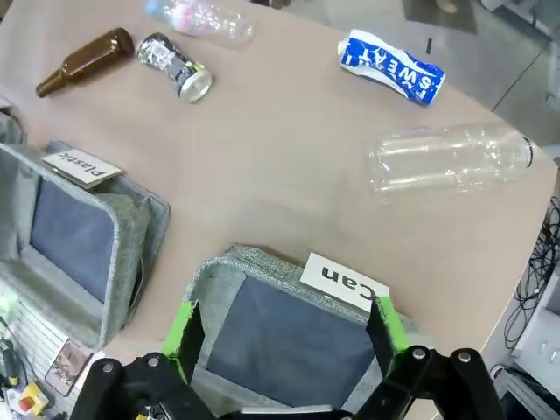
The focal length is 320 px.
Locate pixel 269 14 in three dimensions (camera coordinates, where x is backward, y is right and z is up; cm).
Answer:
(-38.0, -1.6, 28.4)

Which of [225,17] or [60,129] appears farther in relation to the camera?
[60,129]

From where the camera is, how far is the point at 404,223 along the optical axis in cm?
37.4

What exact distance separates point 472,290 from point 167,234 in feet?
1.387

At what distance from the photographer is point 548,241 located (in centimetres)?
114.2

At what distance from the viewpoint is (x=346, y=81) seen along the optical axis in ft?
1.229

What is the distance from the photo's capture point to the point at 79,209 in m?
0.422

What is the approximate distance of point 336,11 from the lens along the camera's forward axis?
47.29 inches

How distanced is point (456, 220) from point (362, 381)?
0.247 metres

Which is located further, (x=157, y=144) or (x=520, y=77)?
(x=520, y=77)

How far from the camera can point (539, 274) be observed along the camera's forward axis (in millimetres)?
1156

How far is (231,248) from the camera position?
38.1 cm

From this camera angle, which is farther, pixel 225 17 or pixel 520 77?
pixel 520 77

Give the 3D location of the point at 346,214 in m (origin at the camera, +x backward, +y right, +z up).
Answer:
(-0.383, 0.082, 0.003)

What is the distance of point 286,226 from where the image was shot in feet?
1.287

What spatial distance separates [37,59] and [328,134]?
0.583 m

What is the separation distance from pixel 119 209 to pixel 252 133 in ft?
0.616
